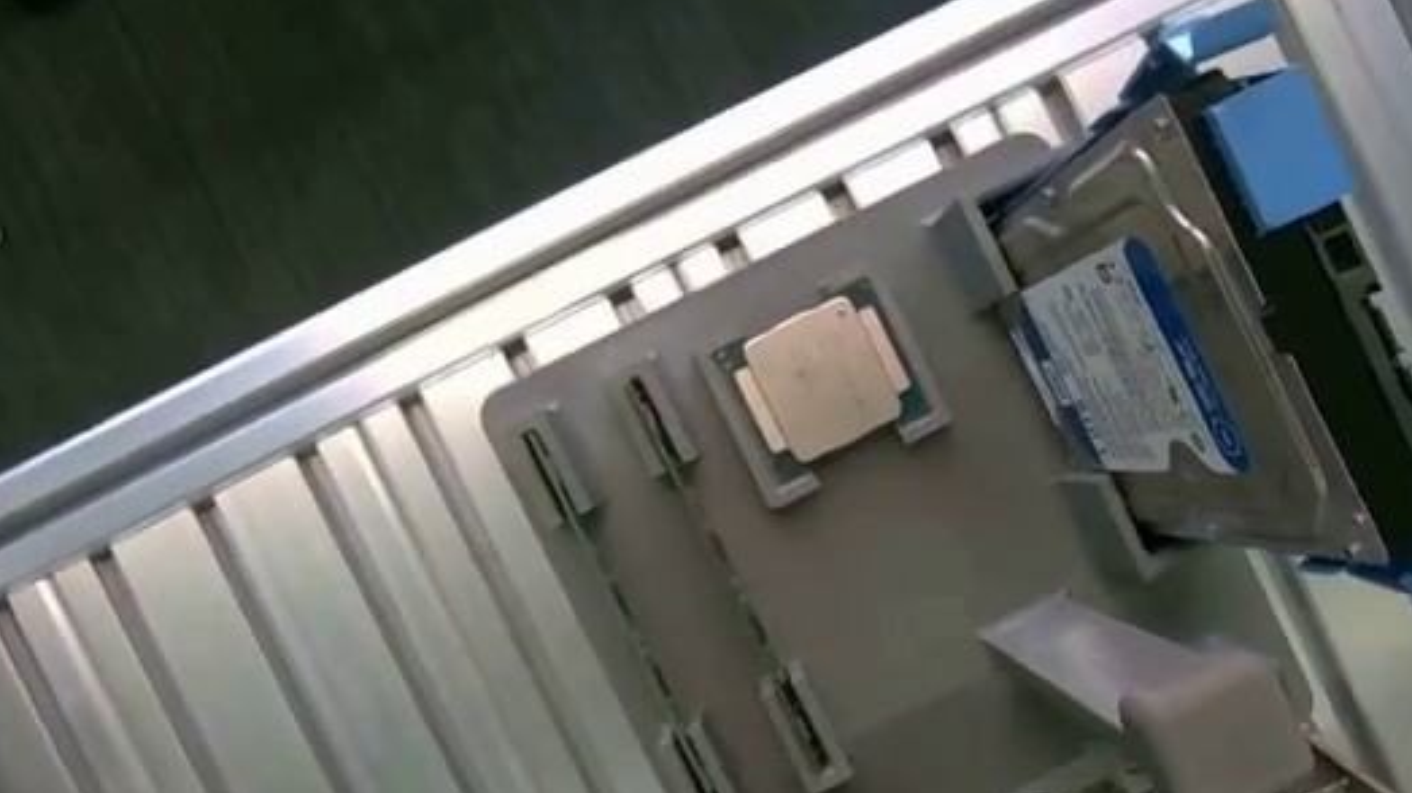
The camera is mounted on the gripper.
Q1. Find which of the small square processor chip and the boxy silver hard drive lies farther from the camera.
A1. the small square processor chip

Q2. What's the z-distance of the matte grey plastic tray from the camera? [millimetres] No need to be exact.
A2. ~349 millimetres

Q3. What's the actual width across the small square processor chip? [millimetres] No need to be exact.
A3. ~50 millimetres

